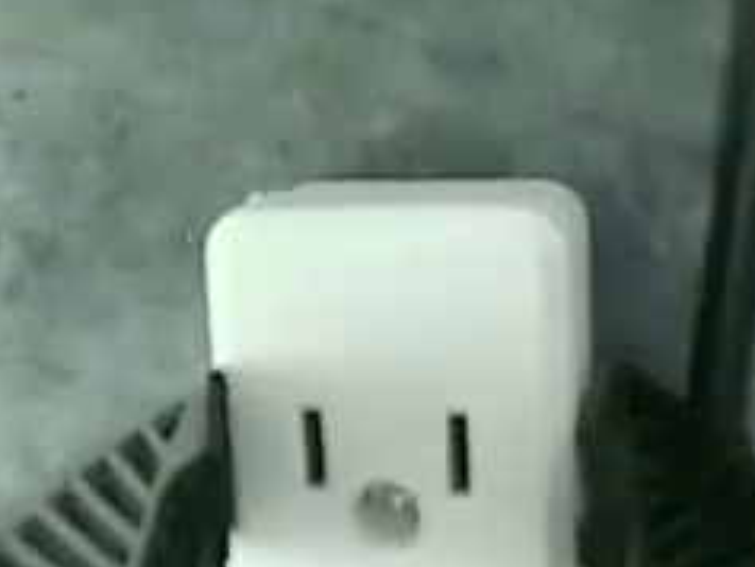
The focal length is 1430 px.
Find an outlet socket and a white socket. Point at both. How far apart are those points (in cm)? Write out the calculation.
Outlet socket: at (399, 450), depth ~ 11.1 cm
White socket: at (399, 351), depth ~ 10.9 cm
Offset in the image plane ~ 0.8 cm
Depth offset = 11.1 - 10.9 = 0.2 cm
Straight-line distance = sqrt(offset in the image plane**2 + depth offset**2) = sqrt(0.8**2 + 0.2**2) = 0.8 cm
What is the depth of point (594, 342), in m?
0.13
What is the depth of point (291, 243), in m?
0.11
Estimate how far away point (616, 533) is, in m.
0.11
